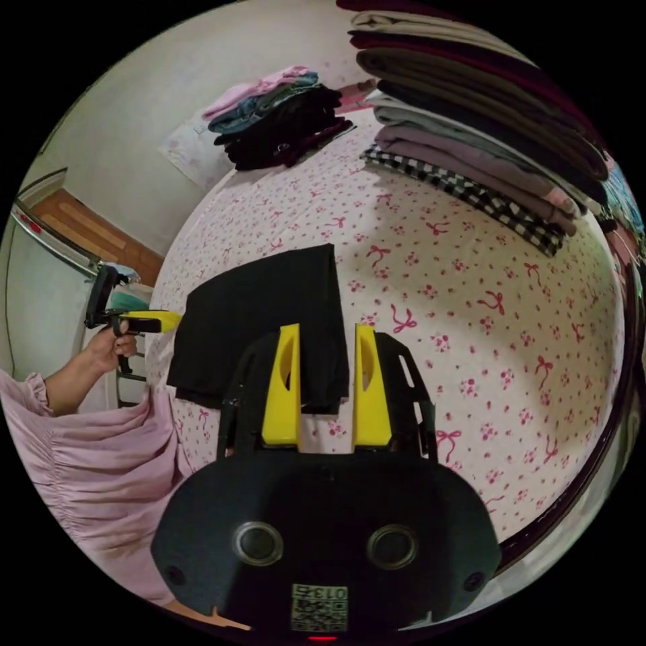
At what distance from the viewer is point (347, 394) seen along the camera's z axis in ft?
0.649

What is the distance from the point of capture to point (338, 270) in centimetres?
25.7

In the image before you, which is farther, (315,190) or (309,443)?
(315,190)

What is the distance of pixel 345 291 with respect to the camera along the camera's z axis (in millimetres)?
242

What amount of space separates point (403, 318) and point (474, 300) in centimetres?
9.2

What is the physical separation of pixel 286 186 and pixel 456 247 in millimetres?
427

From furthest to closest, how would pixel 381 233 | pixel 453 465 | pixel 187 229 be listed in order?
pixel 187 229, pixel 381 233, pixel 453 465

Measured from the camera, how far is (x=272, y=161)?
470 millimetres

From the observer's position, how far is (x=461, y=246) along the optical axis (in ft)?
0.652

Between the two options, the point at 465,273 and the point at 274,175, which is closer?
the point at 465,273

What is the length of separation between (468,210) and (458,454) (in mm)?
334

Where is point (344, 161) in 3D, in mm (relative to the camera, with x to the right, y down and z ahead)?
(58, -414, 360)

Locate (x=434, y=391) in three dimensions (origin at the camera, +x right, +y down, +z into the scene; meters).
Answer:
(0.117, 0.066, 0.167)

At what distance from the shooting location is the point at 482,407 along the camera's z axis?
0.140m

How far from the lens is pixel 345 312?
0.232 metres

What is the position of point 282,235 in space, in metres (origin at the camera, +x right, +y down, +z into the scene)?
(-0.073, -0.176, 0.332)

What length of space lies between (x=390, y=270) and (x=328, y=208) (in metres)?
0.186

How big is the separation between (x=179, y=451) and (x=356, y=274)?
47.5 centimetres

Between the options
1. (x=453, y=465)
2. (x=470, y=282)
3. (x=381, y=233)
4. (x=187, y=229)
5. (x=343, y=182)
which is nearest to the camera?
(x=453, y=465)

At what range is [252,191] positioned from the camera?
0.478 m

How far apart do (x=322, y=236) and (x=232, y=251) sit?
0.747 ft

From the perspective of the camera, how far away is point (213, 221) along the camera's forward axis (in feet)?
1.683

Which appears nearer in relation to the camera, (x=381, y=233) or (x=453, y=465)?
(x=453, y=465)
